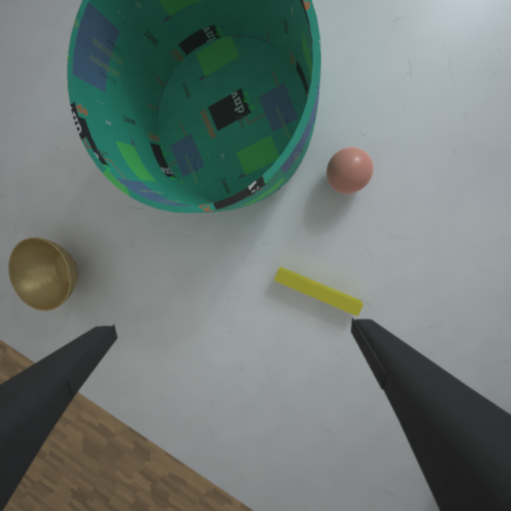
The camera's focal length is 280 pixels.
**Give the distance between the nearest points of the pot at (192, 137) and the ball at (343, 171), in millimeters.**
Around 22 mm.

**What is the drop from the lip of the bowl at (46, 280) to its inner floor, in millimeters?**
Around 36 mm.

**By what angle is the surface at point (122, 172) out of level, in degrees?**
Around 89 degrees.

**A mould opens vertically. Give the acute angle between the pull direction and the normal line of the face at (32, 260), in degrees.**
Around 53 degrees.

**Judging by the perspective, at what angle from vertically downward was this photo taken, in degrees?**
Around 15 degrees.

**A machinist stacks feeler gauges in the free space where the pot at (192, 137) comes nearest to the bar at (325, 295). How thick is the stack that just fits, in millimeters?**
Around 69 mm.

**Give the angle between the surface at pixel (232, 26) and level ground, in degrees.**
Around 84 degrees.

